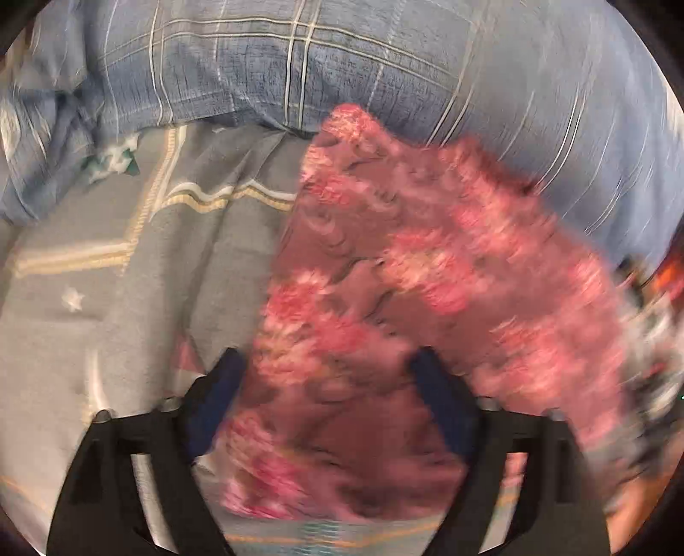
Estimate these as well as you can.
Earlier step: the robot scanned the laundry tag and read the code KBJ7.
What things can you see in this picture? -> Floral red fabric, blue plaid fabric, grey patterned cover, black gripper fingers
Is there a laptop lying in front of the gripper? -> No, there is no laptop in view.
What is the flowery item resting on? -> The flowery item is resting on a grey cover with yellow and white lines.
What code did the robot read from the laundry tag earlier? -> KBJ7
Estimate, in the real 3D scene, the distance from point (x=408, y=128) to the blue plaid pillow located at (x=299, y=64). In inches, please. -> 4.4 inches.
